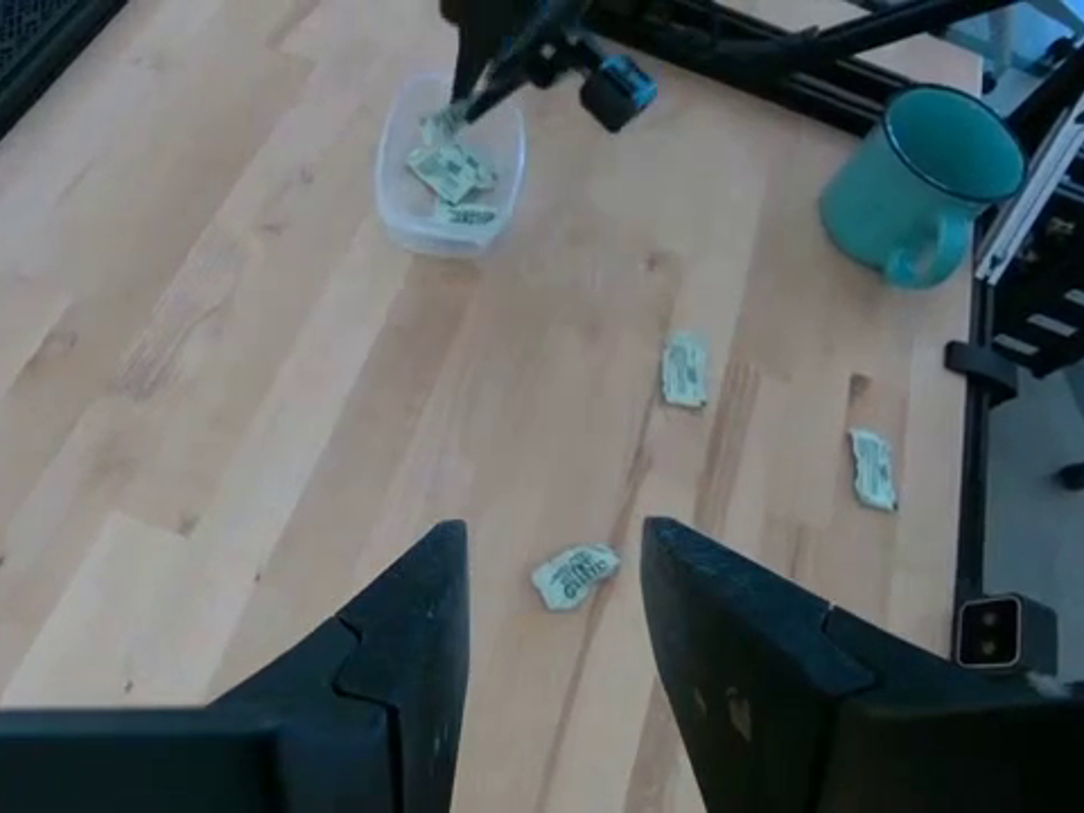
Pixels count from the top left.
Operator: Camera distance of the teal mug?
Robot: approx. 0.548 m
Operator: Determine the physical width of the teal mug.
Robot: approx. 0.093 m
